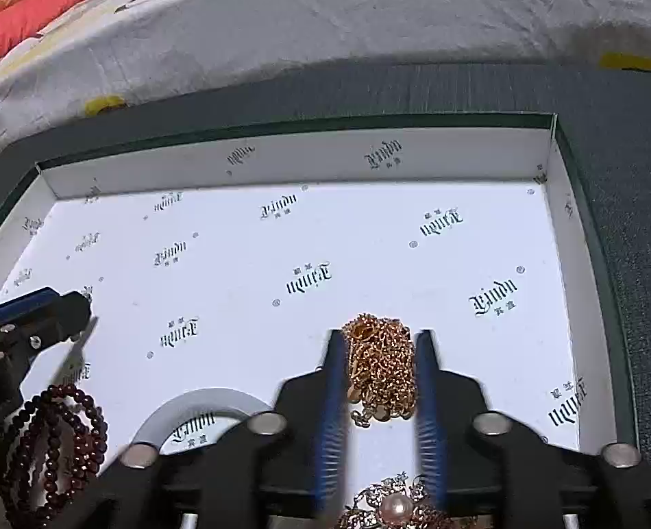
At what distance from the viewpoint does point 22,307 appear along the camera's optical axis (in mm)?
151

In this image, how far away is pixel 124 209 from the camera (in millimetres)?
238

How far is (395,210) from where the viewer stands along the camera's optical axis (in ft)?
0.597

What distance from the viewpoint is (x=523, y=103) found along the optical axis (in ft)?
0.799

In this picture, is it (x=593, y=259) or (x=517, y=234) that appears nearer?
(x=593, y=259)

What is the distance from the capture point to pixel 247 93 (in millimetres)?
343

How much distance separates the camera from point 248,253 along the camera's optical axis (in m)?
0.188

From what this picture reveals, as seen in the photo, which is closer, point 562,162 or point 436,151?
point 562,162

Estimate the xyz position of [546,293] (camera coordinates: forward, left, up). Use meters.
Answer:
(0.139, -0.080, -0.012)

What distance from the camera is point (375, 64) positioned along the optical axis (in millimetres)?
343

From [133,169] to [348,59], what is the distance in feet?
0.717

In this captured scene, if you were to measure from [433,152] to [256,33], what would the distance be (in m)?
0.272

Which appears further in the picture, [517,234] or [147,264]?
[147,264]

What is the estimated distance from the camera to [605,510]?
52mm

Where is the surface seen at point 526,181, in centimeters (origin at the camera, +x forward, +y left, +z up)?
(17.4, -9.1, 3.7)

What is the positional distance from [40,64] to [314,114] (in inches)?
18.57

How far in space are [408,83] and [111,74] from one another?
360mm
